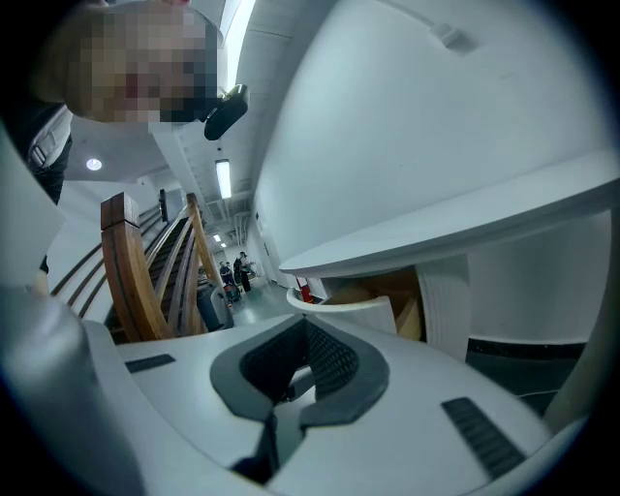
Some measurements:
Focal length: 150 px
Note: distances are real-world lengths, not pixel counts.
The segment joining pixel (x=334, y=148) and pixel (x=319, y=295) has a length of 155.1 cm.
Depth-wise, pixel (x=319, y=295) exceeds pixel (x=384, y=195) by 106.6 cm.
The distance separating pixel (x=386, y=267) and pixel (x=384, y=195) is roughly 68.0 cm.
The actual distance between pixel (x=297, y=152) and pixel (x=332, y=116) is close to 52.0 cm.
The estimated depth of pixel (x=332, y=116) from the camera is 74.8 cm.
